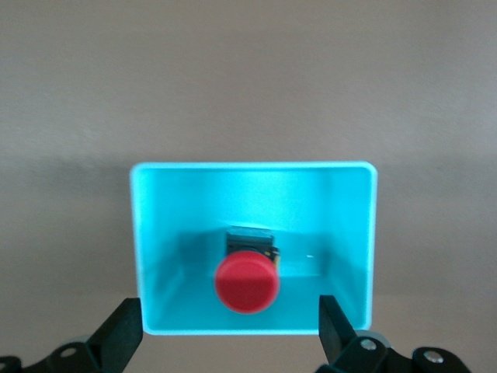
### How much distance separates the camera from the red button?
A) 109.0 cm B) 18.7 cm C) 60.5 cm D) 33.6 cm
B

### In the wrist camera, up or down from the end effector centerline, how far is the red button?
up by 0.4 cm

